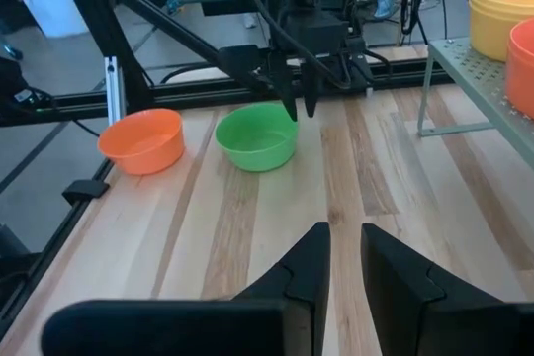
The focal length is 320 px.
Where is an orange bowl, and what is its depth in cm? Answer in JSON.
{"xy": [140, 142], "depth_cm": 50.0}
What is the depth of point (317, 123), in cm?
52.5
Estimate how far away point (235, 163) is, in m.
0.443
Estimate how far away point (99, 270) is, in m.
0.351
